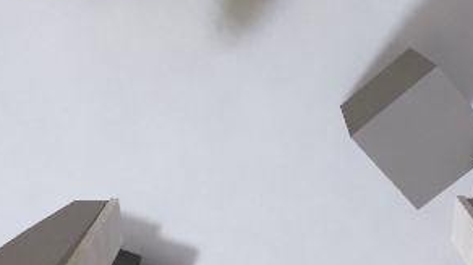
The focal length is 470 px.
Work out how far the gripper fingertips are from the block seen at 418,128. In inches, please. Digits only. Answer: 1.6
